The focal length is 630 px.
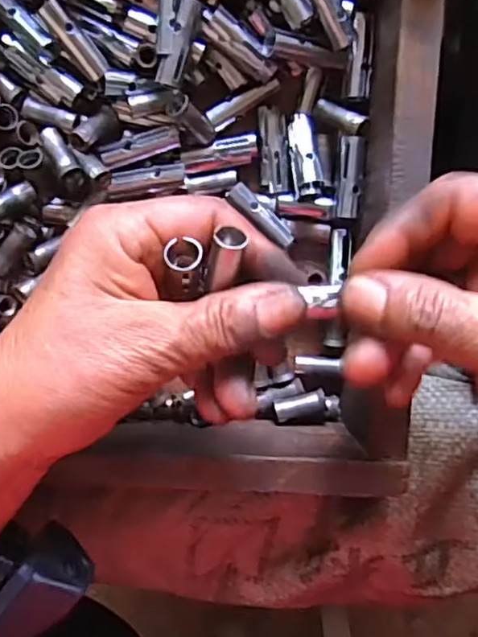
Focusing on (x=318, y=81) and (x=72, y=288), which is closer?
(x=72, y=288)

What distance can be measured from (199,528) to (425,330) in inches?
7.15

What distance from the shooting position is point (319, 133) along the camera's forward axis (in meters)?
0.296

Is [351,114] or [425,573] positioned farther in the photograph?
[425,573]

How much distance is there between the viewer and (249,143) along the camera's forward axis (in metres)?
0.293

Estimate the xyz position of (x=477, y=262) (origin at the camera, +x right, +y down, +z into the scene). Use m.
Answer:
(0.084, -0.020, 0.230)

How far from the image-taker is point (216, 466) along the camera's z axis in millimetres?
272

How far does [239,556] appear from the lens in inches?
13.45

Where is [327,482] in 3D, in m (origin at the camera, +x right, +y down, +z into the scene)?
(0.037, 0.070, 0.275)

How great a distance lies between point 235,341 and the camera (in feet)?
0.695

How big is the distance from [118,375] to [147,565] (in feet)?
0.607

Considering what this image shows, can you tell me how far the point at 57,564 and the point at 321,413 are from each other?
138mm

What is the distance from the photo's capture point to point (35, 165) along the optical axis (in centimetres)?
27.4

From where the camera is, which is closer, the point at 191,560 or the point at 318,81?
the point at 318,81

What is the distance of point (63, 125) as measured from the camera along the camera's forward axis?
0.276m

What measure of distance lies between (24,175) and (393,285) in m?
0.172

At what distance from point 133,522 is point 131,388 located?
0.521 ft

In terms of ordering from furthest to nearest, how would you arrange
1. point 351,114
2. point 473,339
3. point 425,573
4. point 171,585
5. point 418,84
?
1. point 171,585
2. point 425,573
3. point 351,114
4. point 418,84
5. point 473,339

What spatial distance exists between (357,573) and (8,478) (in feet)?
0.637

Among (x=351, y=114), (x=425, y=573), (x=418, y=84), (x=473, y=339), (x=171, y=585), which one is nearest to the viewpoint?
(x=473, y=339)

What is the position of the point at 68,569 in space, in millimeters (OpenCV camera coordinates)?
(-70, 102, 254)

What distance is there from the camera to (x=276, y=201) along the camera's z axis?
0.976ft

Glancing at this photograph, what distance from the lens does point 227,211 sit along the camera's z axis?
221 millimetres
